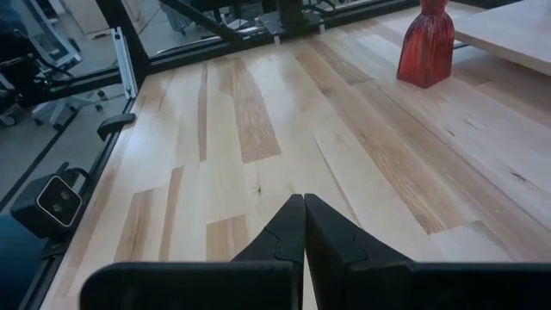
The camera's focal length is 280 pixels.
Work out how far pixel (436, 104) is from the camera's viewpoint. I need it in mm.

345 millimetres.

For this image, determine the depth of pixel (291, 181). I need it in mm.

289 millimetres.

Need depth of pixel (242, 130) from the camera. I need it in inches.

15.0 inches.

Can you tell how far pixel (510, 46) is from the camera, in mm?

329 millimetres.

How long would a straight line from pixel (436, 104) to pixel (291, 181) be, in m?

0.212 metres.

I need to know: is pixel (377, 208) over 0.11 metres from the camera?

Yes.

